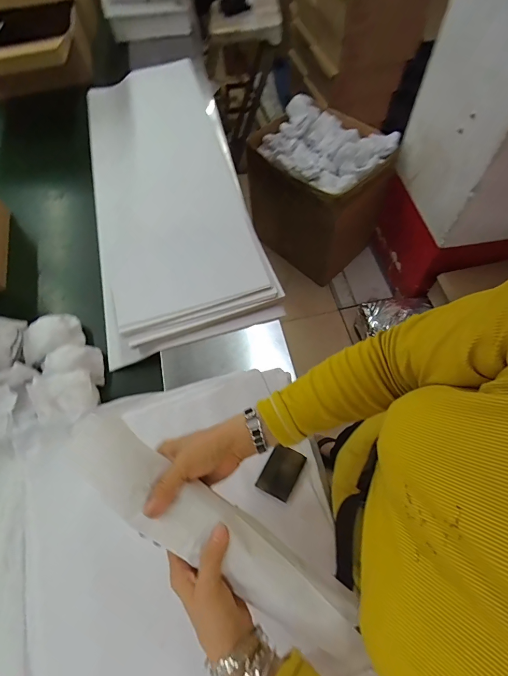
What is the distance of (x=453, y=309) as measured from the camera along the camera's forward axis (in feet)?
0.941

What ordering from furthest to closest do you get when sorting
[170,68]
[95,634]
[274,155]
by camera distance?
1. [274,155]
2. [170,68]
3. [95,634]

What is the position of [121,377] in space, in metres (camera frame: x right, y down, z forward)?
(-0.243, 0.071, 0.645)

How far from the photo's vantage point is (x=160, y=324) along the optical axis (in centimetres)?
63.7

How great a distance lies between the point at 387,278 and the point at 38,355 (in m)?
1.295

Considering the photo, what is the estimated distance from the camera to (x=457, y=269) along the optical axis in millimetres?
1251

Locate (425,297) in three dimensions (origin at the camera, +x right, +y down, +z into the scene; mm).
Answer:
(659, -156, 1356)

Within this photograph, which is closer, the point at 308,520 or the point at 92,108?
the point at 308,520

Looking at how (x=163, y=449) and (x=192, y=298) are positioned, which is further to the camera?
(x=192, y=298)

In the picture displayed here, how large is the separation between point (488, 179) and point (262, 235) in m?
0.908

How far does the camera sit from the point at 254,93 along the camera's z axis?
66.20 inches

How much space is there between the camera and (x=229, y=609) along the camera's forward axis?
1.035ft

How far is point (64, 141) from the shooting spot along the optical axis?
39.95 inches

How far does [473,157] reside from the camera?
3.540 ft

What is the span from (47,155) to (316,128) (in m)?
0.909

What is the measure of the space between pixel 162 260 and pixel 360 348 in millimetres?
408

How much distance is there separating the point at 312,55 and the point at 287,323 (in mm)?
1191

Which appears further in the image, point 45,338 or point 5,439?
point 45,338

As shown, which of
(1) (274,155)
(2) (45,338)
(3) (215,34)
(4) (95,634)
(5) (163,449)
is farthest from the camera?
(3) (215,34)

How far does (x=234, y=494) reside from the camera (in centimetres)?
48.8

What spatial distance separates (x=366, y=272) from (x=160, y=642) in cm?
139.4

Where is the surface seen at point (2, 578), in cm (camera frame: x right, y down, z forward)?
(-32.9, 31.5, 46.1)

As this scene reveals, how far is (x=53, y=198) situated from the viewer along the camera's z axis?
3.029 feet
